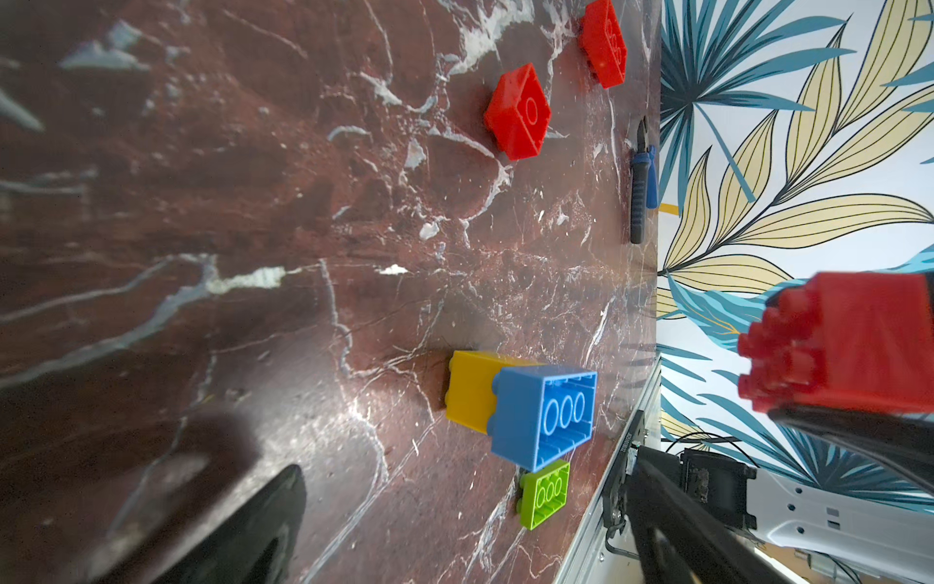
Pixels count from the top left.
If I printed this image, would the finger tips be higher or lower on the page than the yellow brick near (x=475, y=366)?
lower

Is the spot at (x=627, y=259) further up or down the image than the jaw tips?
up

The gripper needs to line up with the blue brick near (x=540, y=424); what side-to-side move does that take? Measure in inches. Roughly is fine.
right 1

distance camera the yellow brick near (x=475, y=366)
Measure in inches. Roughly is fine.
6

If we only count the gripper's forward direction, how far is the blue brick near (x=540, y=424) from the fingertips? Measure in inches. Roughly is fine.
1

